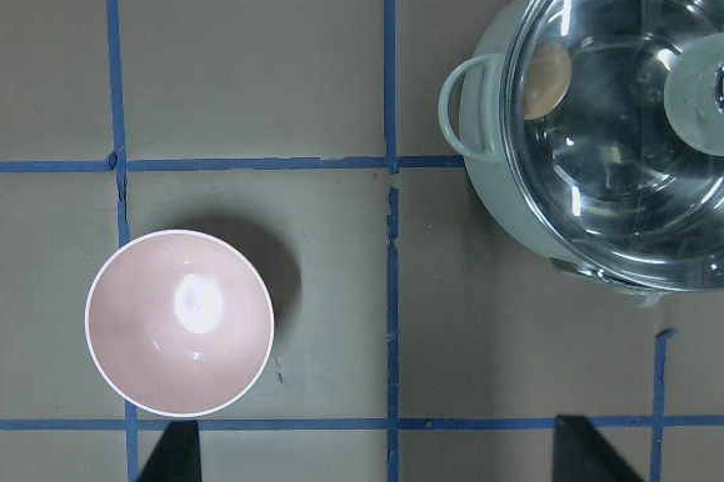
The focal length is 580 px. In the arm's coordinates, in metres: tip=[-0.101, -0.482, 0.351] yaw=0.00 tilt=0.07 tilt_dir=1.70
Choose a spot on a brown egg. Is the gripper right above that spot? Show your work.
Brown egg: pixel (547, 83)
Where the gripper would land: (348, 273)
Offset right in the picture ≈ 0.147 m
Offset up in the picture ≈ 0.148 m
Picture right, in the arm's axes = (cos(yaw), sin(yaw)) = (cos(0.00), sin(0.00)) = (1.000, 0.000)
Picture up, in the arm's axes = (-sin(yaw), cos(yaw)) = (0.000, 1.000)
Move = offset right × picture right + offset up × picture up = 0.147 × (1.000, 0.000) + 0.148 × (0.000, 1.000) = (0.147, 0.148) m
New position = tip + move = (-0.101, -0.482) + (0.147, 0.148) = (0.046, -0.334) m
Distance to move = √(0.147² + 0.148²) = 0.209 m
Lined up (within 0.02 m)? 0.209 ≥ 0.02, so no
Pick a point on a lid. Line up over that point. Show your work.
Lid: pixel (614, 83)
Where the gripper would land: (348, 273)
Offset right in the picture ≈ 0.211 m
Offset up in the picture ≈ 0.153 m
Picture right, in the arm's axes = (cos(yaw), sin(yaw)) = (cos(0.00), sin(0.00)) = (1.000, 0.000)
Picture up, in the arm's axes = (-sin(yaw), cos(yaw)) = (0.000, 1.000)
Move = offset right × picture right + offset up × picture up = 0.211 × (1.000, 0.000) + 0.153 × (0.000, 1.000) = (0.211, 0.153) m
New position = tip + move = (-0.101, -0.482) + (0.211, 0.153) = (0.110, -0.329) m
Distance to move = √(0.211² + 0.153²) = 0.261 m
Lined up to begin with (within 0.02 m)? 0.261 ≥ 0.02, so no
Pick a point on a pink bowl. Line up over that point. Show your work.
Pink bowl: pixel (178, 307)
Where the gripper would land: (348, 273)
Offset right in the picture ≈ -0.152 m
Offset up in the picture ≈ -0.027 m
Picture right, in the arm's axes = (cos(yaw), sin(yaw)) = (cos(0.00), sin(0.00)) = (1.000, 0.000)
Picture up, in the arm's axes = (-sin(yaw), cos(yaw)) = (0.000, 1.000)
Move = offset right × picture right + offset up × picture up = -0.152 × (1.000, 0.000) + (-0.027) × (0.000, 1.000) = (-0.152, -0.027) m
New position = tip + move = (-0.101, -0.482) + (-0.152, -0.027) = (-0.253, -0.509) m
Distance to move = √((-0.152)² + (-0.027)²) = 0.154 m
Lined up to begin with (within 0.02 m)? 0.154 ≥ 0.02, so no
